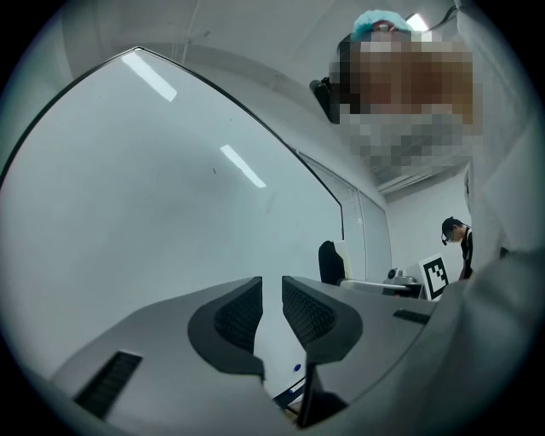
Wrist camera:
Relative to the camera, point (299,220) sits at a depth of 40.0 centimeters.
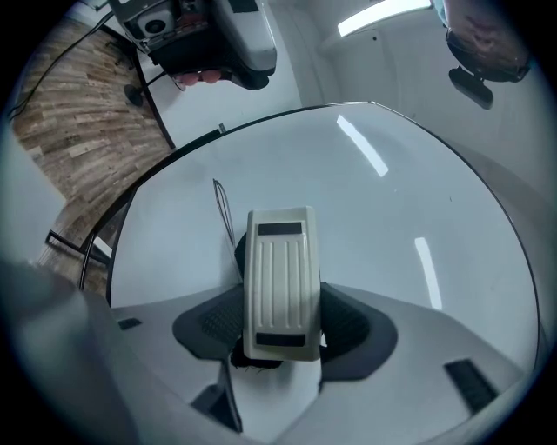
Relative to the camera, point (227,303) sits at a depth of 6.5 centimeters.
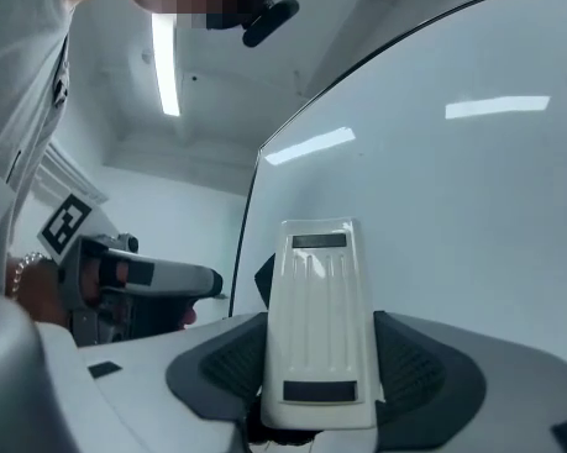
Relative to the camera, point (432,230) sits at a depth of 14.0 centimeters.
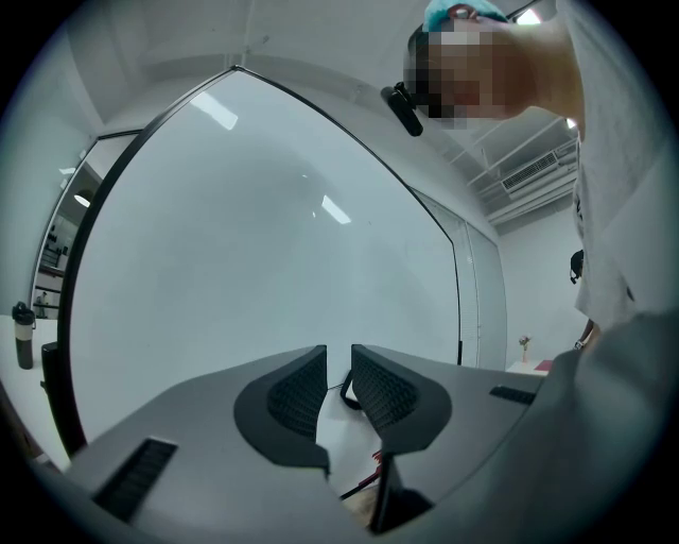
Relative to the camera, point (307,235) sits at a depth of 22.9 centimeters.
